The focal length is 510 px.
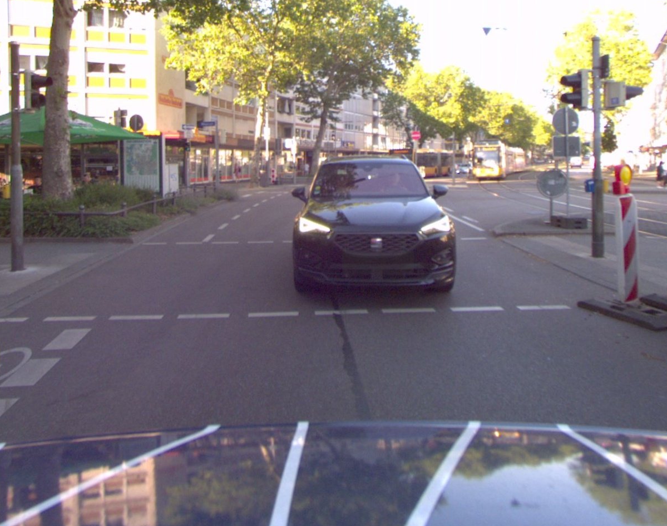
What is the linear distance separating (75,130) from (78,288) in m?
7.68

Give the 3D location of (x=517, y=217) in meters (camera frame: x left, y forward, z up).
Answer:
(-5.06, 14.54, 1.33)

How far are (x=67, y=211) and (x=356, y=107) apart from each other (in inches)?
2581

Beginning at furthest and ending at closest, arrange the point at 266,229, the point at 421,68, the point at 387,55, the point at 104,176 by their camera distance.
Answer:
the point at 421,68
the point at 387,55
the point at 104,176
the point at 266,229

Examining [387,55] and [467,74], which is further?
[467,74]

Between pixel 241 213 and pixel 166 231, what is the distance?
4.14 m

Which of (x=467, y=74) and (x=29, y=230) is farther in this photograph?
(x=467, y=74)

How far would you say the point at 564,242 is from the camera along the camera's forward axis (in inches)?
392

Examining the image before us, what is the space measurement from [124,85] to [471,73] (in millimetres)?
58541

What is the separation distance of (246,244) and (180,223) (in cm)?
381

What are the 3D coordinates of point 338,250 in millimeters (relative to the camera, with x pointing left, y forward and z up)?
(-28, 5571, 151)

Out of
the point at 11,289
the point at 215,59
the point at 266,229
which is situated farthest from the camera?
the point at 215,59

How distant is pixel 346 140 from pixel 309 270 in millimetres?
60691

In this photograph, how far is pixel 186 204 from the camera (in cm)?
1479

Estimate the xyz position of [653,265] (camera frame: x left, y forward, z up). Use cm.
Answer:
(-292, 495, 1)

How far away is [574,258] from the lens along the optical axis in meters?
8.59

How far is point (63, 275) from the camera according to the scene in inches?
301

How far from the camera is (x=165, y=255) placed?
9.37 metres

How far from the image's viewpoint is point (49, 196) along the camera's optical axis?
11069 mm

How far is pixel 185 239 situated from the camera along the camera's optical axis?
1092 centimetres

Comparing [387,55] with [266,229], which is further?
[387,55]

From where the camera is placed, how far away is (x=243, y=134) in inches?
1789

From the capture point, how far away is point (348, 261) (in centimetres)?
548
